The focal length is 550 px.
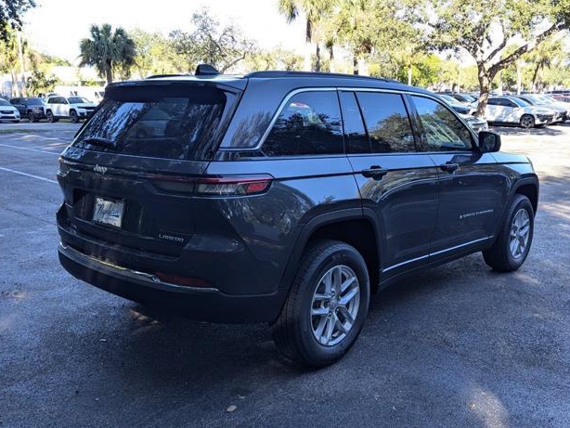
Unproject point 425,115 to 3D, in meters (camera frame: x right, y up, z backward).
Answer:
(1.16, 0.81, -4.51)

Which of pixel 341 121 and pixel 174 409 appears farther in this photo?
pixel 341 121

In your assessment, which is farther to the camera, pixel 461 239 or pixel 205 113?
pixel 461 239

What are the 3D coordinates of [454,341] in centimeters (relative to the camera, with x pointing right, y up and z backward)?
(122, -92, -394)

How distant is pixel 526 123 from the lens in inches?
1132

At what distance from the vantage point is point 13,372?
11.3 feet

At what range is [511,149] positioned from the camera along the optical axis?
18891 mm

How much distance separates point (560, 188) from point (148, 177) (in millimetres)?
9762

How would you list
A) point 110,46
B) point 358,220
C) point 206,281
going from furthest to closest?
1. point 110,46
2. point 358,220
3. point 206,281

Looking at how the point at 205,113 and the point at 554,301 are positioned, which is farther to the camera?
the point at 554,301

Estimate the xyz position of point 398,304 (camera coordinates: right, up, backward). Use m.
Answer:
(0.97, -0.77, -4.67)

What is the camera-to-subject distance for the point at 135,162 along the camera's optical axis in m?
3.15

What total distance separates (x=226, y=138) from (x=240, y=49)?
150 ft

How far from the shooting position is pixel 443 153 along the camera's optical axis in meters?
4.51

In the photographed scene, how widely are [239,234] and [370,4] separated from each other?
31930 millimetres

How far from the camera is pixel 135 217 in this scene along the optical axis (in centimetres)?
318

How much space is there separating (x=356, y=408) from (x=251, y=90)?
191 cm

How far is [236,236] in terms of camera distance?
2.94 metres

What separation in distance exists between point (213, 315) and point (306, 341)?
65cm

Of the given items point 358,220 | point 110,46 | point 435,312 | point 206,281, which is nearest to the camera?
point 206,281

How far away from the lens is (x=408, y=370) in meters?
3.50

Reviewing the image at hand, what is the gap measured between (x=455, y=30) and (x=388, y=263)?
20130 mm

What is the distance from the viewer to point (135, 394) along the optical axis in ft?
10.5
